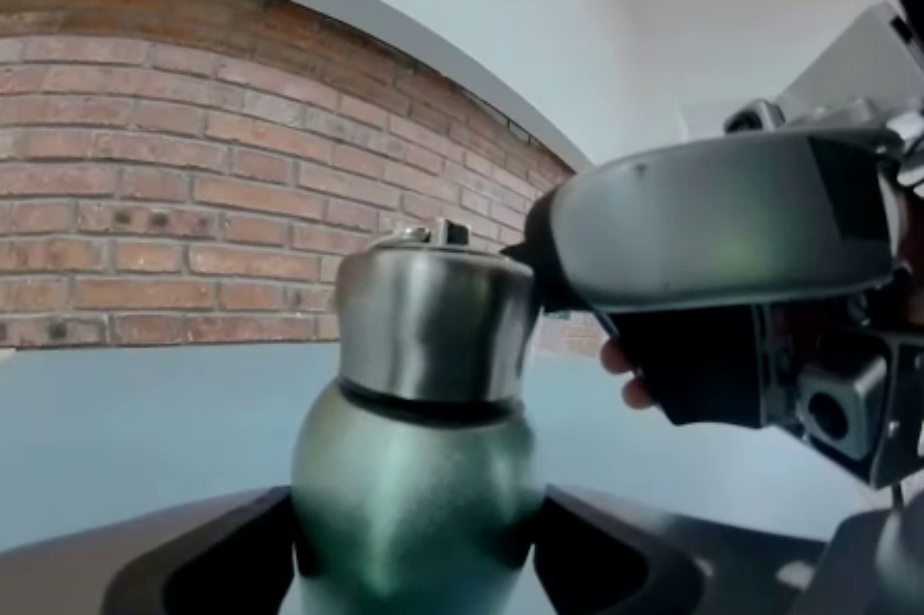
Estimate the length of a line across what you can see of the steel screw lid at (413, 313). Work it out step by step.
Actual span ≈ 5.4 cm
Opposite edges: (338, 313), (537, 313)
Apparent span = 537 − 338 = 199 px
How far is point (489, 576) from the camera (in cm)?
8.1
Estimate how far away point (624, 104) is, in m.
1.07
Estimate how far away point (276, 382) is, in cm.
37.5
